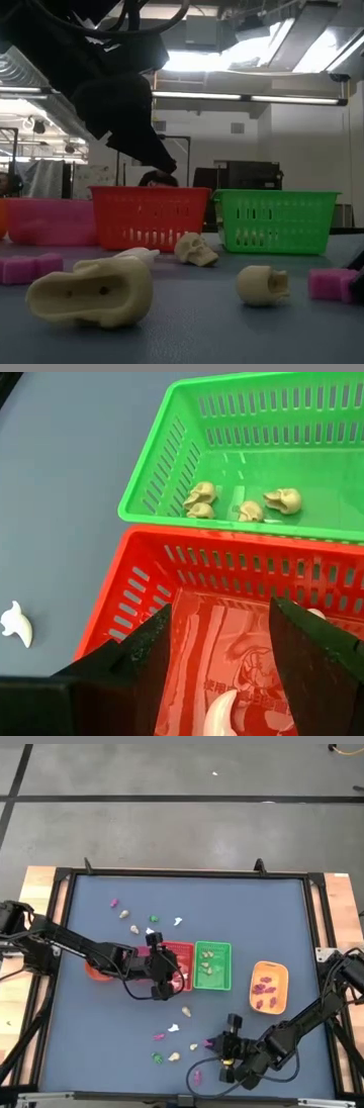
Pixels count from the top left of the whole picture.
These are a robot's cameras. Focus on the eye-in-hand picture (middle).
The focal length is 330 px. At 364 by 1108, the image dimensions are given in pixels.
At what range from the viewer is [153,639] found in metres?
0.07

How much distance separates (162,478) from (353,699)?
0.18 meters

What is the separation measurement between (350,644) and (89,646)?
0.12 m

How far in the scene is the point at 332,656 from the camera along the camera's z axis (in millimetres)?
66

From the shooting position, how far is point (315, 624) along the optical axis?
3.22 inches

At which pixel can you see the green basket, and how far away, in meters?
[171, 473], 0.221 meters

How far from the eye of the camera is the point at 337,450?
8.68 inches

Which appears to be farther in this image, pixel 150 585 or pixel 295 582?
pixel 150 585

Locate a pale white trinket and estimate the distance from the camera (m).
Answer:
(222, 714), 0.161 m

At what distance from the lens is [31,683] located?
1.41 inches

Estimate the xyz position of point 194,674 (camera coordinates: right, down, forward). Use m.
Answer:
(0.007, 0.068, 0.183)

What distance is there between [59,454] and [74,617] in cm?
17.8

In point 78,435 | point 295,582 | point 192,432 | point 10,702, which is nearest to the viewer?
point 10,702

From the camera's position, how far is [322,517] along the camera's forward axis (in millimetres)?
202

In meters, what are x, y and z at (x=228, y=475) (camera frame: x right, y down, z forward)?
(0.034, -0.058, 0.242)

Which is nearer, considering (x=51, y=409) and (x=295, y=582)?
(x=295, y=582)

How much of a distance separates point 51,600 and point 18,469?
167 millimetres

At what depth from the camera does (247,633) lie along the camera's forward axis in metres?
0.18

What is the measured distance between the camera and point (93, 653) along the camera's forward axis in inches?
2.68
